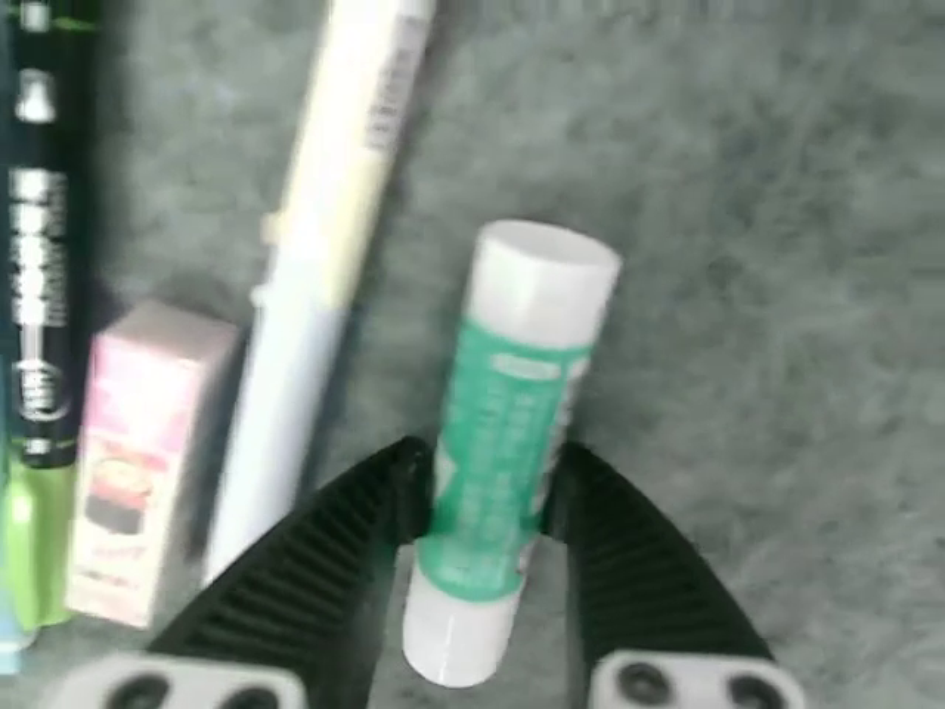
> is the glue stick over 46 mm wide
nope
